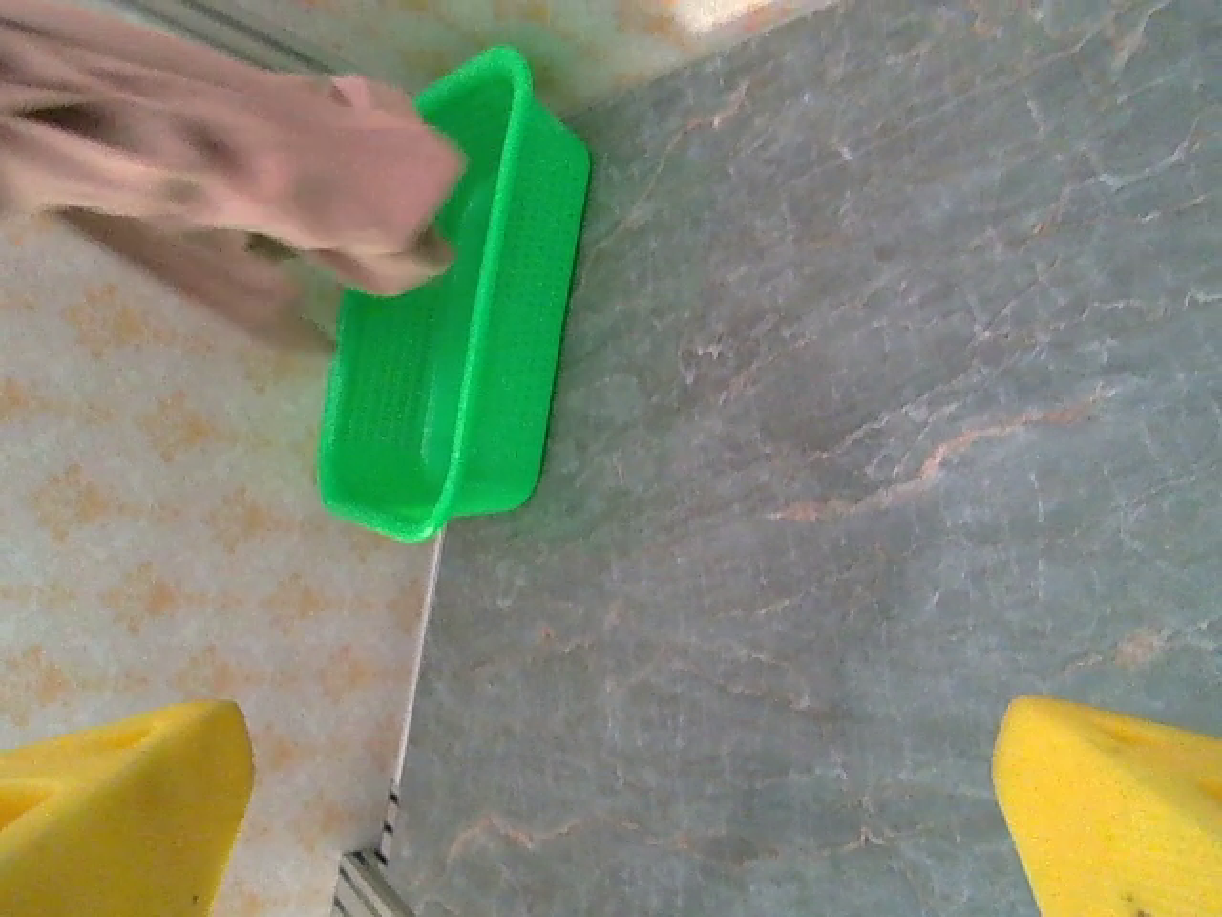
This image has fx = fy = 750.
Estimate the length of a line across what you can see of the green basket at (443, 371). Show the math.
Actual size ≈ 36.4 cm
Edges: (415, 540), (497, 48)
Size in pixels = √((497 - 415)² + (540 - 48)²) = 499 px
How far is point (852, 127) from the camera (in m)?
0.427
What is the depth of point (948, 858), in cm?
32.8
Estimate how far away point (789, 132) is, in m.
0.461
